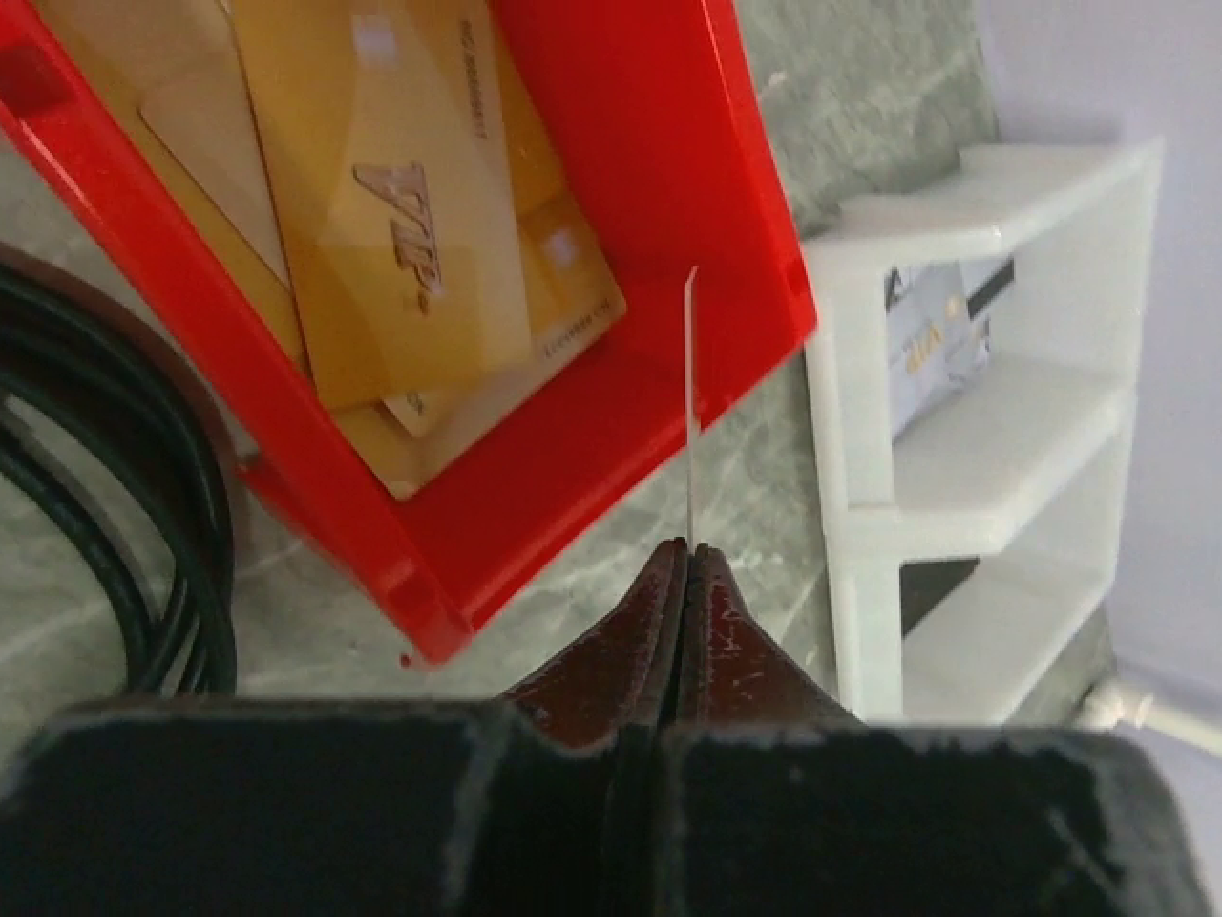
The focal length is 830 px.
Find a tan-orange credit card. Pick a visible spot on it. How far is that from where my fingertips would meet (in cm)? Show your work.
Where the fingertips would meet: pixel (695, 560), depth ≈ 14.9 cm
Tan-orange credit card: pixel (375, 85), depth ≈ 17.5 cm
Forward = object depth - fingertip depth = 17.5 - 14.9 = 2.6 cm
Right of the fingertips ≈ -7.0 cm
Down from the fingertips ≈ -9.8 cm
Straight-line distance = sqrt(forward^2 + right^2 + down^2) = sqrt(2.6^2 + (-7.0)^2 + (-9.8)^2) = 12.3 cm
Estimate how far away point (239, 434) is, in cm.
18.8
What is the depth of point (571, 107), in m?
0.195
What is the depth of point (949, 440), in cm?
37.1
